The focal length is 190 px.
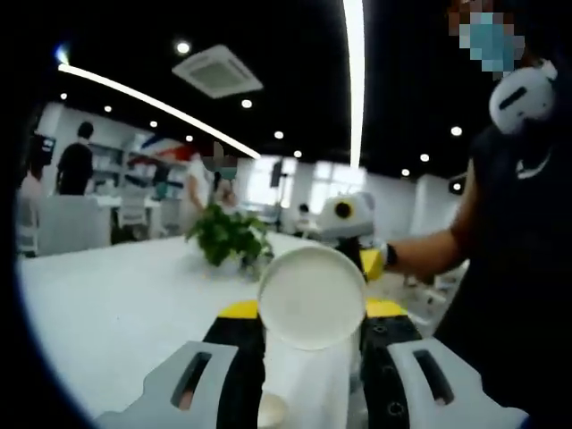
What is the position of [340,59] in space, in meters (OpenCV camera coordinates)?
(0.433, -1.987, 1.709)

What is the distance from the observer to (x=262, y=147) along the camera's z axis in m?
6.062

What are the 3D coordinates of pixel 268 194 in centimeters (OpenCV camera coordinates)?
(-119.1, -82.7, 610.9)

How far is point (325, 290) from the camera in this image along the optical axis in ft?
0.314

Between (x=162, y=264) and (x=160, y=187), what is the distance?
400.0cm

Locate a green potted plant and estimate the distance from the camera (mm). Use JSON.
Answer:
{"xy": [228, 236], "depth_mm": 699}

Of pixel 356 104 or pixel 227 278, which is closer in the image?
pixel 227 278

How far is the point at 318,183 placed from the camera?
5906mm

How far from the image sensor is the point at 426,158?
3912 mm

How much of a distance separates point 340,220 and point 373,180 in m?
5.753

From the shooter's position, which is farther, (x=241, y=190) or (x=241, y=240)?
(x=241, y=190)

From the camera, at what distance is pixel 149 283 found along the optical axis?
498 mm

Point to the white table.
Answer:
[116,295]

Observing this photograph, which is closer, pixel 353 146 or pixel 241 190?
pixel 353 146

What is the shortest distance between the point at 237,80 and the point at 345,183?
4485 millimetres

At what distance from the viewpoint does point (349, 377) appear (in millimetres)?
328

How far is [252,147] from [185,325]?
6.178m

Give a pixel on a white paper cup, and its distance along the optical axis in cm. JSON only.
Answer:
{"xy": [311, 299], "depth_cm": 9.3}

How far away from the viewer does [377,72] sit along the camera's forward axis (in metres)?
1.788

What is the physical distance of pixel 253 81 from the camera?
1810mm
